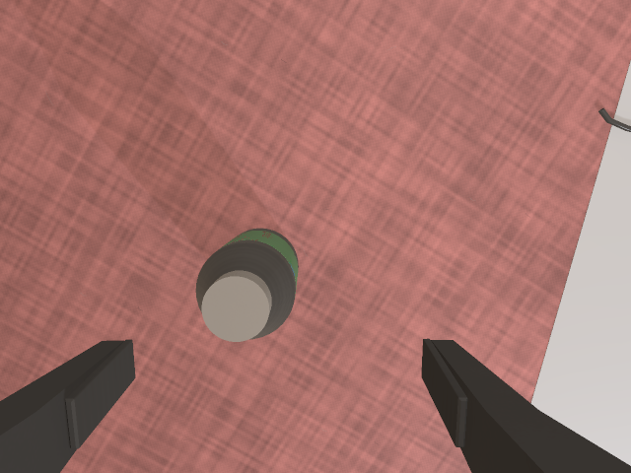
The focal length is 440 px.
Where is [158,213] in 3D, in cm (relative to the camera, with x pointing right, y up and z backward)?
(-10.4, 1.5, -29.4)

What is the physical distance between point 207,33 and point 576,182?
260mm

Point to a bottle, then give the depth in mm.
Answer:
(248, 286), 195 mm

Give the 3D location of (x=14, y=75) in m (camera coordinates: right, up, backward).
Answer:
(-0.192, 0.103, -0.282)

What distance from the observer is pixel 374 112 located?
0.944ft

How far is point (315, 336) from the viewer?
0.31 m

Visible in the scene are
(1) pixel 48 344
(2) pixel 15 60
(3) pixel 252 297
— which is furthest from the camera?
(1) pixel 48 344

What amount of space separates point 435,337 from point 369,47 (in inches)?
7.82

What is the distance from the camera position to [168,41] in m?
0.28

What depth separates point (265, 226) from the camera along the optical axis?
296 mm

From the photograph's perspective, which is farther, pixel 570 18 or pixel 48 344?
pixel 48 344

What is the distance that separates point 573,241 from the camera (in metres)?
0.30

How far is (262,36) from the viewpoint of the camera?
281mm

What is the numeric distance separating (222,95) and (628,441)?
37.4 centimetres

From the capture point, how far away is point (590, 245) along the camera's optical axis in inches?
11.82

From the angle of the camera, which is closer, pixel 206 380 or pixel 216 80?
pixel 216 80

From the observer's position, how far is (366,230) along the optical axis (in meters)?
0.30

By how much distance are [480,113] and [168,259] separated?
8.99 inches
